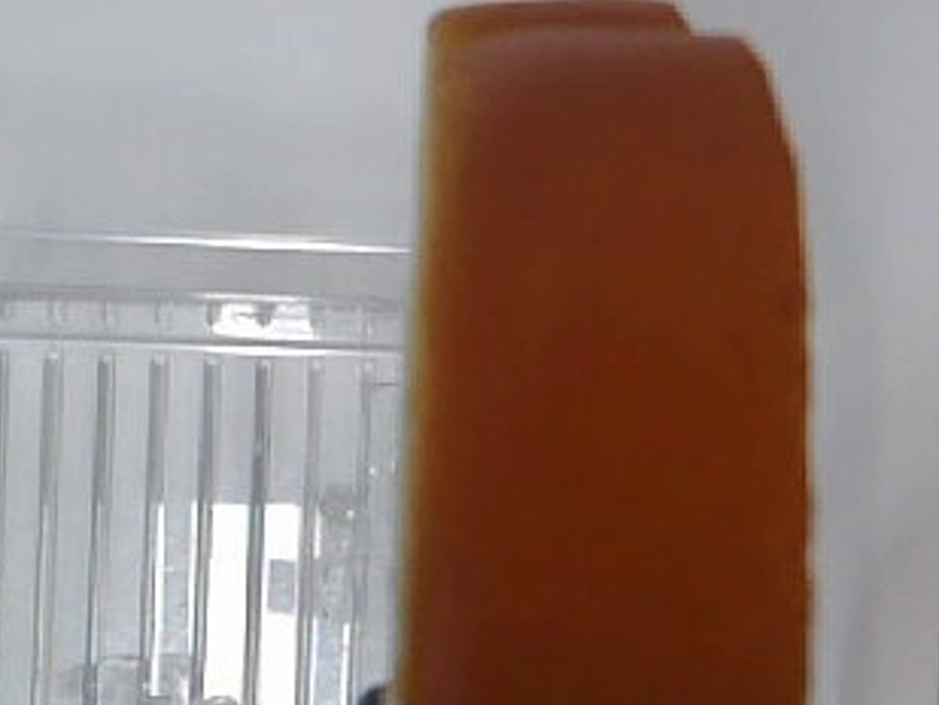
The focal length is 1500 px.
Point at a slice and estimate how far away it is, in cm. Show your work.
Location: (600, 682)
Endpoints: (403, 592), (807, 605)
Span in the image = √((807 - 403)² + (605 - 592)²) = 404 px
True span ≈ 1.8 cm
Distance = focal length × true span / span in the image = 1500 × 1.8 / 404 = 6.7 cm
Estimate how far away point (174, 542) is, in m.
0.32
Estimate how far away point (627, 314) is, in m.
0.07
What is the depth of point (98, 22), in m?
0.32
